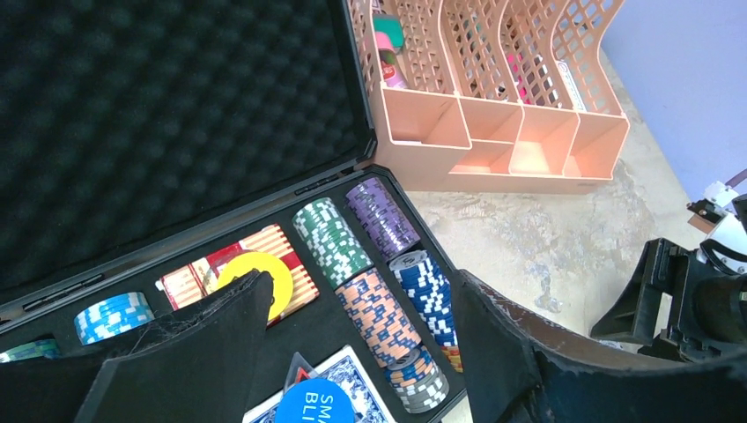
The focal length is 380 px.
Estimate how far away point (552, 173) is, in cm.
46.8
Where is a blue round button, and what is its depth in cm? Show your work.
Pixel: (314, 401)
Endpoints: (281, 400), (350, 400)
Size in pixels = 350 - 281 = 69 px
True size ~ 4.4 cm
Depth = focal length * true size / size in pixels = 380 * 4.4 / 69 = 24.2 cm
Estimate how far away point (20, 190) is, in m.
0.232
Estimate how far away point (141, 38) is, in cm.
25.1
